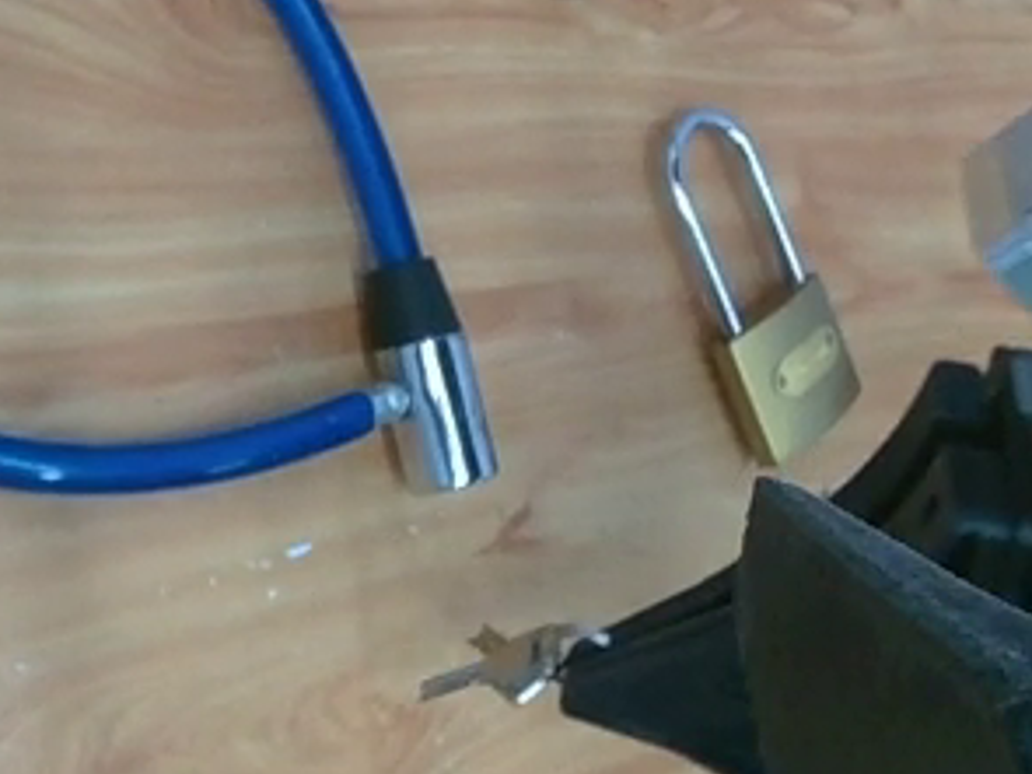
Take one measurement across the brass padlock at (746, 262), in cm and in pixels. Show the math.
True size ≈ 11.5 cm
Edges: (690, 113), (813, 441)
Size in the image = √((813 − 690)² + (441 − 113)²) = 350 px
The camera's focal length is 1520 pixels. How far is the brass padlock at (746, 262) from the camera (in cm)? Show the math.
Distance from the camera = focal length × true size ÷ size in the image = 1520 × 11.5 ÷ 350 = 49.9 cm
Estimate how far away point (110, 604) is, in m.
0.354
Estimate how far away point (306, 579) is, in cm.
38.7
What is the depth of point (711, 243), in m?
0.500
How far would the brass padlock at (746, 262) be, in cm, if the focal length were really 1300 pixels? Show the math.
Distance from the camera = focal length × true size ÷ size in the image = 1300 × 11.5 ÷ 350 = 42.7 cm
